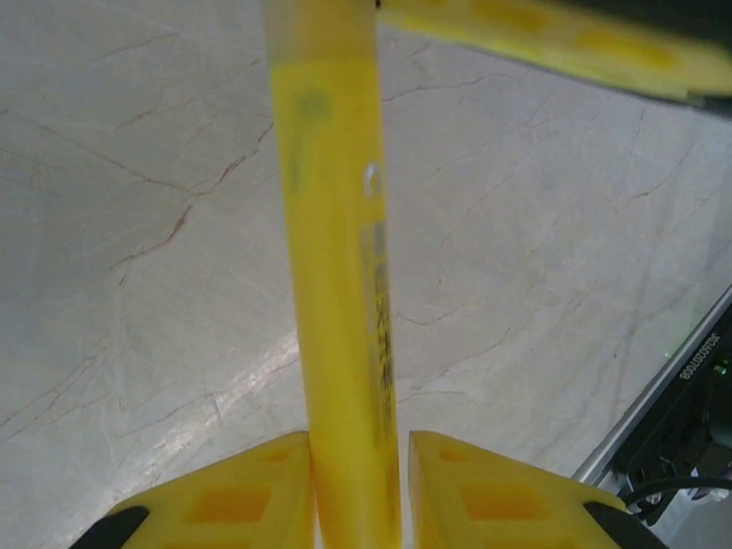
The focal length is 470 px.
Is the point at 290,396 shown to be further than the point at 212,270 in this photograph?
Yes

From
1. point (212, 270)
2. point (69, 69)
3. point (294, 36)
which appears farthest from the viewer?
point (212, 270)

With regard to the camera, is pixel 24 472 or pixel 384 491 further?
pixel 24 472

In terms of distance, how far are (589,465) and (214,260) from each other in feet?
0.830

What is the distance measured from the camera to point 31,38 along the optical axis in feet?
0.379

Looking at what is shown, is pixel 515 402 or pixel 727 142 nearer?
pixel 515 402

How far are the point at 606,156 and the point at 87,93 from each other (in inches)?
8.97

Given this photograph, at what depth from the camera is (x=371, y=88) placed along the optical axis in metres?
0.068

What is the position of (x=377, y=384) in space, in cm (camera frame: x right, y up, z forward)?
(0.2, -1.8, 7.7)

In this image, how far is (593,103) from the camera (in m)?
0.226

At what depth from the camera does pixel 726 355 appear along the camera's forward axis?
0.317 meters

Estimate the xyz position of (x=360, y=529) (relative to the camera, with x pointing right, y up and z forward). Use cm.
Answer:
(-0.1, -4.5, 8.2)

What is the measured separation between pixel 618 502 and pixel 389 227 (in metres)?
0.127

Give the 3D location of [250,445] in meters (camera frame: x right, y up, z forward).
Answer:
(-0.041, -0.060, 0.163)

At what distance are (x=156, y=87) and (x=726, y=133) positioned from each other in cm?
33.2

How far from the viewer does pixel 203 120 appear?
0.456 ft

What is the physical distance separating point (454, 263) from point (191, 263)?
106 mm

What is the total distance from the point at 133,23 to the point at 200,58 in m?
0.019

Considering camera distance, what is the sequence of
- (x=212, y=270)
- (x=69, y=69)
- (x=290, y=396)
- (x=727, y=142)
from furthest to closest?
(x=727, y=142) > (x=290, y=396) > (x=212, y=270) > (x=69, y=69)

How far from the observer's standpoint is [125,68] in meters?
0.127

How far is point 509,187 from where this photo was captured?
0.206 meters

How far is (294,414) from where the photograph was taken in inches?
6.70

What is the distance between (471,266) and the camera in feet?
0.665
